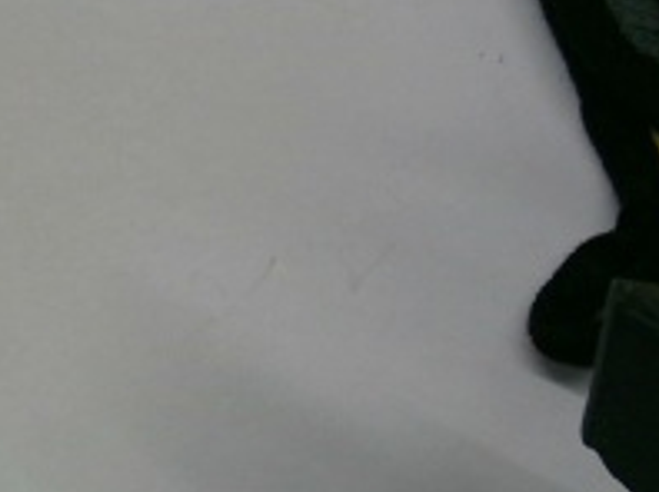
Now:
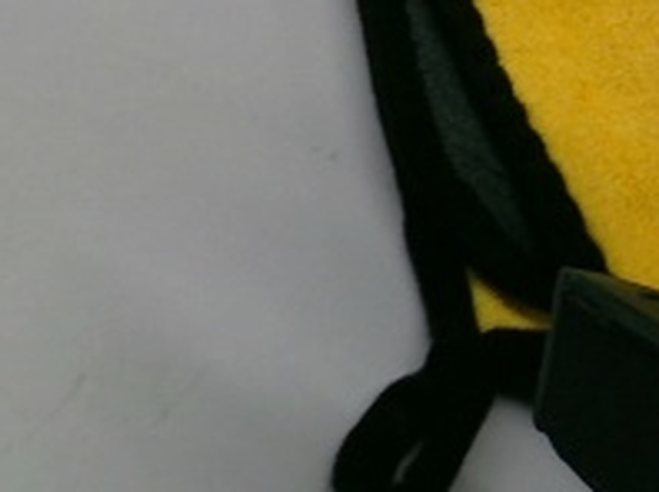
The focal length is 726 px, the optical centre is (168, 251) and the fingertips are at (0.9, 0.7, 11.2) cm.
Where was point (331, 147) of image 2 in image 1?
[497, 52]
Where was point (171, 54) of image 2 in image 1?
out of view
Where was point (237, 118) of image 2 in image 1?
[400, 36]
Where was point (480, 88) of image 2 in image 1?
out of view
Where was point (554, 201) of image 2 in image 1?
out of view
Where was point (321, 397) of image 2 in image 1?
[509, 263]
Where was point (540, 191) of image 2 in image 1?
out of view
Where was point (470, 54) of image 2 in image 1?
out of view
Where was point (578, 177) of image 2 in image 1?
out of view
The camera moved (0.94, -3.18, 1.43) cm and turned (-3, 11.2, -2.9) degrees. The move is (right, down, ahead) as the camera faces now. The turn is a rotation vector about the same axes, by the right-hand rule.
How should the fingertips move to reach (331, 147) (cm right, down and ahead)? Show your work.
Match in image 1: (497, 52)
Lens distortion: small
Corrected for the turn = (497, 52) rotated by (3, -11.2, 2.9) degrees = (351, 38)
Disparity in y = 38 - 147 = -109 px
Pixels from centre = 38 - 251 = -213 px
Depth = (focal length * move down - pixels from centre * move ahead) / disparity = (726 * (-3.18) - (-213) * 1.43) / (-109) = (-2308.68 - (-304.59)) / (-109) = -2004.09 / (-109) = 18.4 cm
Right of the camera = (x - centre x) * depth / focal length = (331 - 168) * 18.4 / 726 = 4.1 cm
Down from the camera = (y - centre y) * depth / focal length = (147 - 251) * 18.4 / 726 = -2.6 cm
Offset = (right, down, depth) - fingertips = (4.1, -2.6, 18.4) - (0.9, 0.7, 11.2) = (3.2, -3.3, 7.2) cm
If I closed now, would that point be between the fingertips? no
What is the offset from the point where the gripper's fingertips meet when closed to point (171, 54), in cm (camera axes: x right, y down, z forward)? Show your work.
Match in image 1: out of view, so can't triangulate
Depth by eye ~ 19.6 cm
Right of the camera = (x - centre x) * depth / focal length = (171 - 168) * 19.6 / 726 = 0.1 cm
Down from the camera = (y - centre y) * depth / focal length = (54 - 251) * 19.6 / 726 = -5.3 cm
Offset = (right, down, depth) - fingertips = (0.1, -5.3, 19.6) - (0.9, 0.7, 11.2) = (-0.8, -6.0, 8.4) cm
If I closed now, would that point be between the fingertips? no
